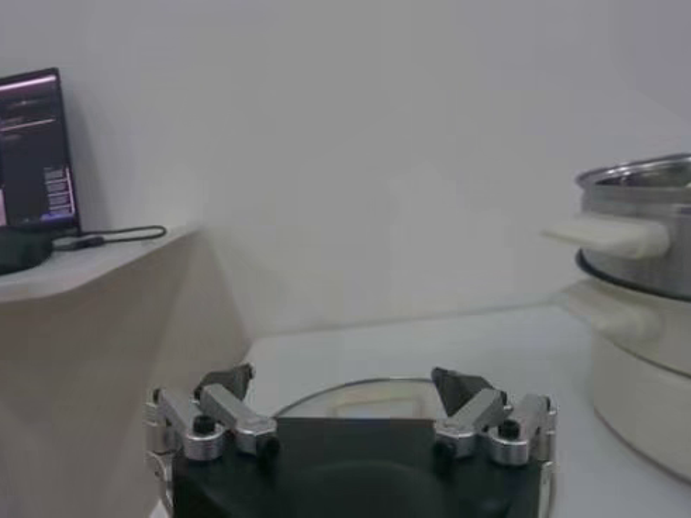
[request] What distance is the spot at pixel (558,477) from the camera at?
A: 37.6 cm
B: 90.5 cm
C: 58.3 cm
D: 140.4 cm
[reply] A
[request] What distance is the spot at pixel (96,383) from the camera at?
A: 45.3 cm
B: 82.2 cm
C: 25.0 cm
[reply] B
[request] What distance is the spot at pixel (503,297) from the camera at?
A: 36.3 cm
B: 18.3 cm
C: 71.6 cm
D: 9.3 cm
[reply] C
